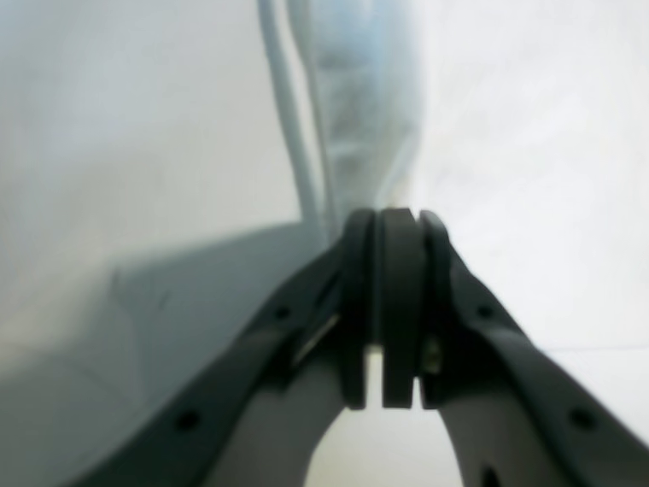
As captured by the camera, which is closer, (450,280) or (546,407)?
(546,407)

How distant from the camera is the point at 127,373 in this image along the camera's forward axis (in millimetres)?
108

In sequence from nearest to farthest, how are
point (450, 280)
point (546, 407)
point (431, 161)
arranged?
point (546, 407)
point (450, 280)
point (431, 161)

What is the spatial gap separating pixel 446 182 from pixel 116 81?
0.09 m

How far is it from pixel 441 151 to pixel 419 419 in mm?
83

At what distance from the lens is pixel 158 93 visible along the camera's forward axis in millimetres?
117

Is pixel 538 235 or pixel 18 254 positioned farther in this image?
pixel 538 235

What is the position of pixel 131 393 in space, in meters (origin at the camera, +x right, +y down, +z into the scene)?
(-0.042, 0.033, 0.107)

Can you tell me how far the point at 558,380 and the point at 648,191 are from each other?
189mm

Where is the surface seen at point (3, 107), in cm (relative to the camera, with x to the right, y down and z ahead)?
(-6.3, -2.7, 10.4)

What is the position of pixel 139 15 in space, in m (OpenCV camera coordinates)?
(-0.042, -0.053, 0.117)

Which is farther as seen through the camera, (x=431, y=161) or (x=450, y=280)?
(x=431, y=161)

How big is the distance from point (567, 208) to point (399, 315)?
0.12m

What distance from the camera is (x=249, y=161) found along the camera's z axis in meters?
0.12

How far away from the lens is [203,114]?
4.78 inches

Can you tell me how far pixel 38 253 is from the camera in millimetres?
103

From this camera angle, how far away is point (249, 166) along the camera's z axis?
125mm

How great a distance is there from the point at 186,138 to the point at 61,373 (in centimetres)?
5.9

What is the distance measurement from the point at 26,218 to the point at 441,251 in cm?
8.5

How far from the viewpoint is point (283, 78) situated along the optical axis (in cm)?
13.2

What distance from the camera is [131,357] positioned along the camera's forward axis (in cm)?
10.8

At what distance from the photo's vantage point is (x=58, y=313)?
104 millimetres

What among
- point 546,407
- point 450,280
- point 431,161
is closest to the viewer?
point 546,407
